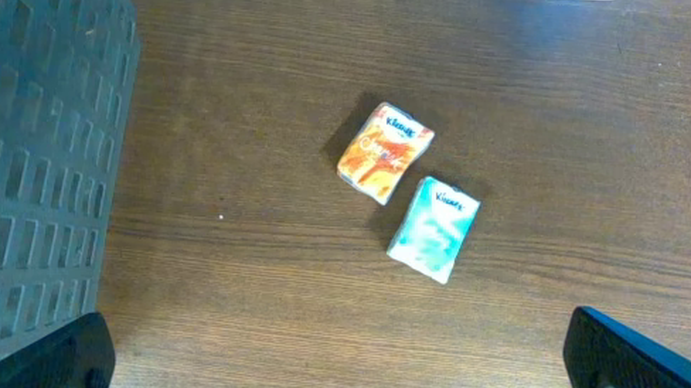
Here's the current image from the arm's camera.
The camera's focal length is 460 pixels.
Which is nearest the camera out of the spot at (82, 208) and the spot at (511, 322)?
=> spot at (82, 208)
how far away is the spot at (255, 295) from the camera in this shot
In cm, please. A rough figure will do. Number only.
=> 40
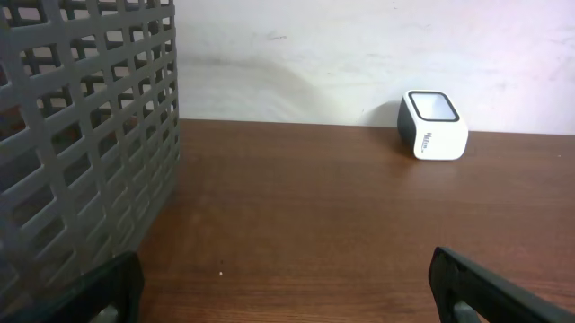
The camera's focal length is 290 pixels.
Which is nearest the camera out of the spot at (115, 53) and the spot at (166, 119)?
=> spot at (115, 53)
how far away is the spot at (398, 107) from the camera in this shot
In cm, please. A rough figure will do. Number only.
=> 60
